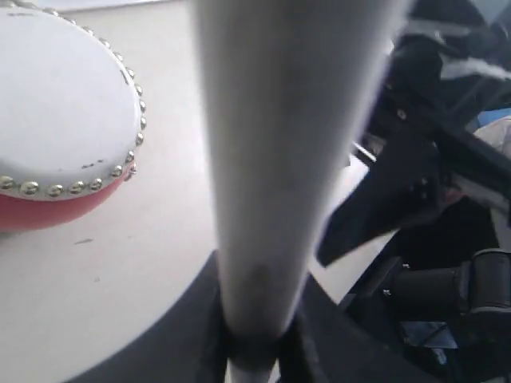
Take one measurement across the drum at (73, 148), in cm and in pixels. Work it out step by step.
Actual span ≈ 12.5 cm
Edge pixels: (73, 21), (73, 219)
Span in pixels = 219 - 21 = 198 px
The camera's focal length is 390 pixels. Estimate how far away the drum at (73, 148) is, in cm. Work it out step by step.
Distance from the camera = focal length × actual span / span in pixels = 390 × 12.5 / 198 = 24.6 cm
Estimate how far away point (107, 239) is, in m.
0.326
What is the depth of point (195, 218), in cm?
38.8
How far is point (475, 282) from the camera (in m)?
0.439
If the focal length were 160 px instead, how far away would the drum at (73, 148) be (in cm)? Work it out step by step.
Distance from the camera = focal length × actual span / span in pixels = 160 × 12.5 / 198 = 10.1 cm
